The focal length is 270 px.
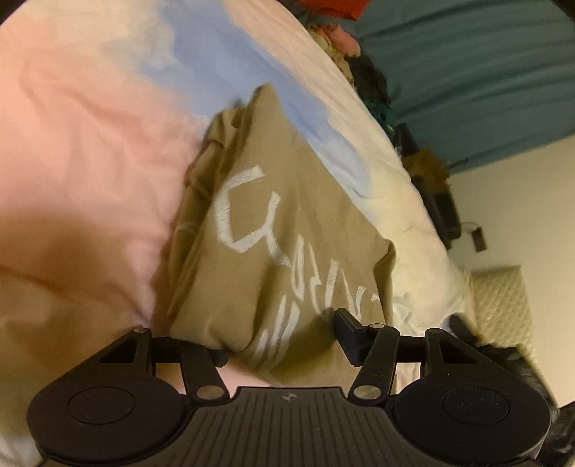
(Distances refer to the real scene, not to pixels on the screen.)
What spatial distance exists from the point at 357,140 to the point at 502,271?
4.568 ft

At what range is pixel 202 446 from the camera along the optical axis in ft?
0.136

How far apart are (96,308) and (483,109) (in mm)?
2044

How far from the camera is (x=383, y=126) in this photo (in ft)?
3.553

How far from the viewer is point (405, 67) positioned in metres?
1.181

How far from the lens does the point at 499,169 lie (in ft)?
4.978

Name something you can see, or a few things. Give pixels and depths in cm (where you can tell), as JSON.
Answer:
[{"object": "bed", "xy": [90, 144], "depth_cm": 10.5}, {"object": "folded tan shirt", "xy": [288, 230]}]

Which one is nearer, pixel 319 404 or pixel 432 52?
pixel 319 404

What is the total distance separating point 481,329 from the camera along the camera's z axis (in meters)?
1.098

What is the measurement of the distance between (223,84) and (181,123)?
6.3cm

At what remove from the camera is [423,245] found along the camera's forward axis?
60.9 centimetres

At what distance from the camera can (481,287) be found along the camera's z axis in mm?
1199

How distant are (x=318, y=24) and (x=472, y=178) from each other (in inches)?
60.76

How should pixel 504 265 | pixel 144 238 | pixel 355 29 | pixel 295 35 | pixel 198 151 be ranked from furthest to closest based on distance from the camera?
pixel 504 265
pixel 355 29
pixel 295 35
pixel 198 151
pixel 144 238

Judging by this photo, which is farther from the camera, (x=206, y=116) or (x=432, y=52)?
(x=432, y=52)

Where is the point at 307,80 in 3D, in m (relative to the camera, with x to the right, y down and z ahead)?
(0.024, -0.234, 0.324)

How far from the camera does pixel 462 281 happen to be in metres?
1.107

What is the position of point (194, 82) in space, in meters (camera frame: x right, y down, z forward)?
(-0.070, -0.122, 0.162)
